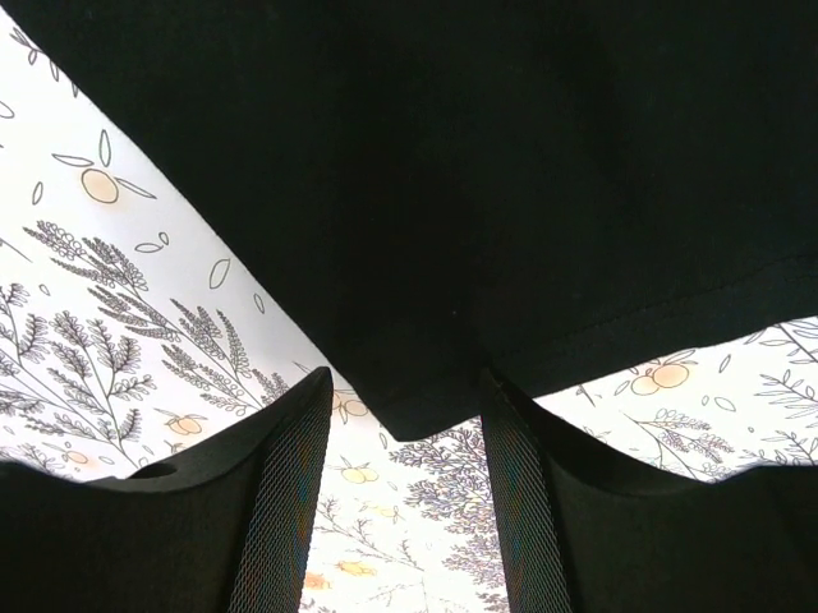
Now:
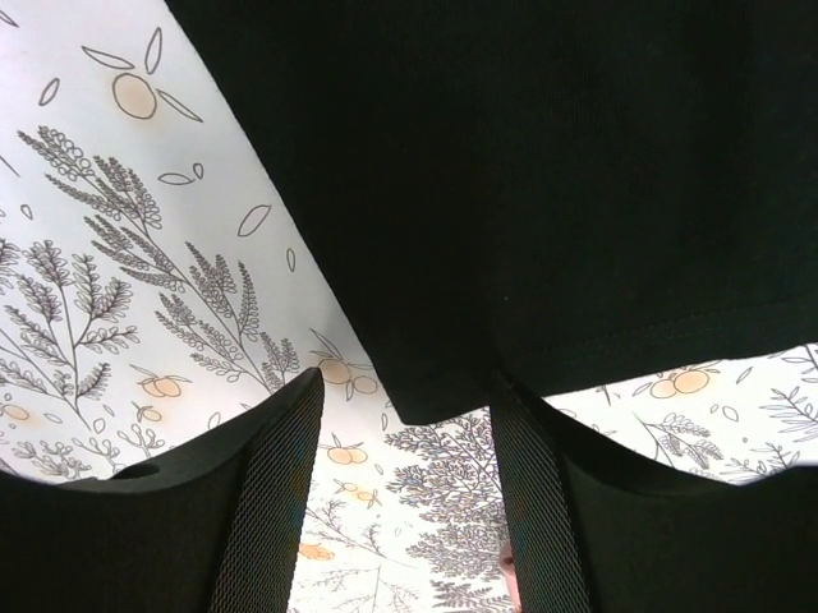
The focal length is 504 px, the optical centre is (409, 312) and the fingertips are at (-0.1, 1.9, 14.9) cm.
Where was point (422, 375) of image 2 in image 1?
[399, 393]
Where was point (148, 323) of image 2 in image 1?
[159, 371]
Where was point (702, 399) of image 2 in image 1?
[688, 391]
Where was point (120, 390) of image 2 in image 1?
[153, 431]
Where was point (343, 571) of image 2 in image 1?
[389, 587]
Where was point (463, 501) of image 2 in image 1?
[481, 511]
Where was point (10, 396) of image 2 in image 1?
[69, 444]
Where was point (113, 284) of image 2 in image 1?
[123, 341]
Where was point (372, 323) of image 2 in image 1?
[344, 350]
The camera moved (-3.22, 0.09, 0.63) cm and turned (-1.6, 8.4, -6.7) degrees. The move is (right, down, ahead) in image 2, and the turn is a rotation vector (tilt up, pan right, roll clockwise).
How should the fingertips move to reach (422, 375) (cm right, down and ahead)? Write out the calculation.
In image 1: (399, 393)
Lens distortion: small
With the camera's turn undone = (399, 393) rotated by (1.6, -8.4, 6.7) degrees = (316, 374)
Parallax in x = 316 − 422 = -106 px
Pixels from centre = 316 − 409 = -93 px
Depth = (focal length × move right − pixels from centre × move ahead) / parallax = (504 × (-3.22) − (-93) × 0.63) / (-106) = (-1622.88 − (-58.59)) / (-106) = -1564.29 / (-106) = 14.8 cm
Right of the camera = (x − centre x) × depth / focal length = (422 − 409) × 14.8 / 504 = 0.4 cm
Down from the camera = (y − centre y) × depth / focal length = (375 − 312) × 14.8 / 504 = 1.9 cm
From the fingertips = (right, down, depth) − fingertips = (0.4, 1.9, 14.8) − (-0.1, 1.9, 14.9) = (0.5, 0.0, -0.1) cm
Between the fingers? yes
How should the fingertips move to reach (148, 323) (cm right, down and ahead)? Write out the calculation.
In image 1: (159, 371)
Lens distortion: small
With the camera's turn undone = (159, 371) rotated by (1.6, -8.4, 6.7) degrees = (55, 325)
Parallax in x = 55 − 148 = -93 px
Pixels from centre = 55 − 409 = -354 px
Depth = (focal length × move right − pixels from centre × move ahead) / parallax = (504 × (-3.22) − (-354) × 0.63) / (-93) = (-1622.88 − (-223.02)) / (-93) = -1399.86 / (-93) = 15.1 cm
Right of the camera = (x − centre x) × depth / focal length = (148 − 409) × 15.1 / 504 = -7.8 cm
Down from the camera = (y − centre y) × depth / focal length = (323 − 312) × 15.1 / 504 = 0.3 cm
From the fingertips = (right, down, depth) − fingertips = (-7.8, 0.3, 15.1) − (-0.1, 1.9, 14.9) = (-7.7, -1.6, 0.2) cm
Between the fingers? no
